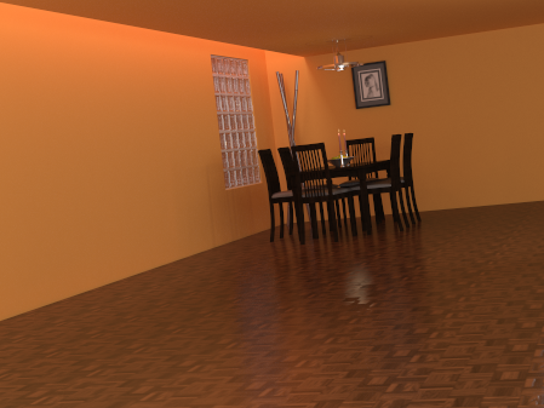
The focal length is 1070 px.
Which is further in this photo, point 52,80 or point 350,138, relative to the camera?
point 350,138

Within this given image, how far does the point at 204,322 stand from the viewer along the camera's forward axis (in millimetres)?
5178

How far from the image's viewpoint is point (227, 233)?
9691 mm

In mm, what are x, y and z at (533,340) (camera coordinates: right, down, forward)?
(935, 487, 3907)

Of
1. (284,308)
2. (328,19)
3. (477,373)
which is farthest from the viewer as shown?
(328,19)

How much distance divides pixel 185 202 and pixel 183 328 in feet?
12.6

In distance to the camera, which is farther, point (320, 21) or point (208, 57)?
point (208, 57)

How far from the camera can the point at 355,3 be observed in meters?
7.24

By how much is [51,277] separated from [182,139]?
2.51 metres

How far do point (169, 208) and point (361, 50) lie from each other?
11.3 feet

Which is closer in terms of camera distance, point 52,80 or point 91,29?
point 52,80

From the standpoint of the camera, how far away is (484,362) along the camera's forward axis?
3641mm

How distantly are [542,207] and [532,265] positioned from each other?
3.95 meters

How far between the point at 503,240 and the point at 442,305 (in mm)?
2594

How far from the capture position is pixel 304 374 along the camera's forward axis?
376 cm

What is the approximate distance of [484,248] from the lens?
6984 mm

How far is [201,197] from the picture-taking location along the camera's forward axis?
918 centimetres

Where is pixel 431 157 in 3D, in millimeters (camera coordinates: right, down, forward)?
(1609, -467, 10856)

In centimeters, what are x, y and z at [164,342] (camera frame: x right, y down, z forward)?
(-47, 60, 475)

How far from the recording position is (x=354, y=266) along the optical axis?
22.2 ft

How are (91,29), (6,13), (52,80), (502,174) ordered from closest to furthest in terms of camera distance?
1. (6,13)
2. (52,80)
3. (91,29)
4. (502,174)

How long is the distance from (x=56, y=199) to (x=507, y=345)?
12.1 ft

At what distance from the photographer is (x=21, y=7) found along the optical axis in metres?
6.56
